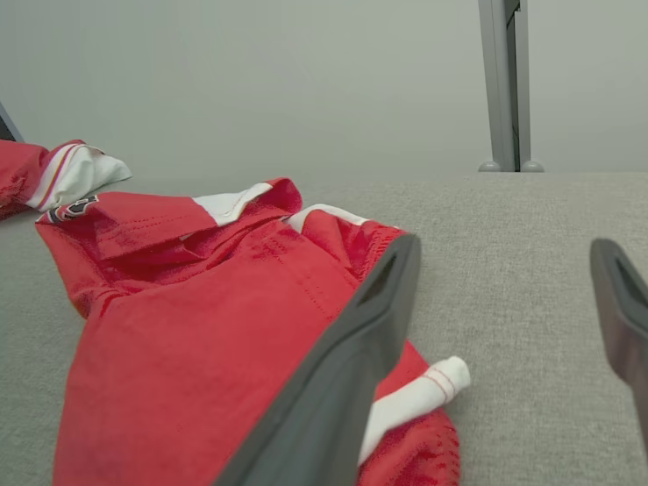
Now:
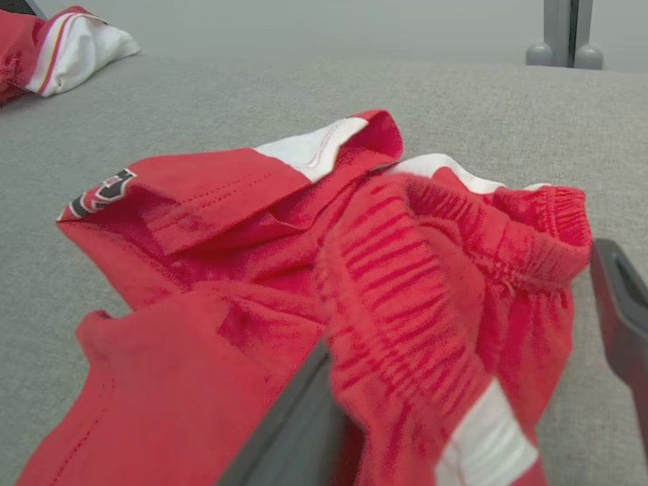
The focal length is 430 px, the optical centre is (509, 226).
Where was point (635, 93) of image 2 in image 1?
[559, 183]
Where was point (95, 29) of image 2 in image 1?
[94, 156]
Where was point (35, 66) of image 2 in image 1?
[37, 185]
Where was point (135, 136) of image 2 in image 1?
hidden
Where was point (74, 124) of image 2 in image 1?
hidden
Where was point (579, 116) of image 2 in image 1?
[513, 201]
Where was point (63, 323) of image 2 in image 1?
[55, 381]
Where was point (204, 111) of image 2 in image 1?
hidden
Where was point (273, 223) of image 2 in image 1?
moved
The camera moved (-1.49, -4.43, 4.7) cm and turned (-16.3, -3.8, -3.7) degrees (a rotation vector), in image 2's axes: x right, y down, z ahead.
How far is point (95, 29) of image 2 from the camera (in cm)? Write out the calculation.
Same point in image 1: (94, 156)
Lens distortion: too large to triangulate
Estimated depth ≈ 41.8 cm
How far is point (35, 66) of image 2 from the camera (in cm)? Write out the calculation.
Same point in image 1: (37, 185)
Lens distortion: too large to triangulate
Estimated depth ≈ 35.7 cm
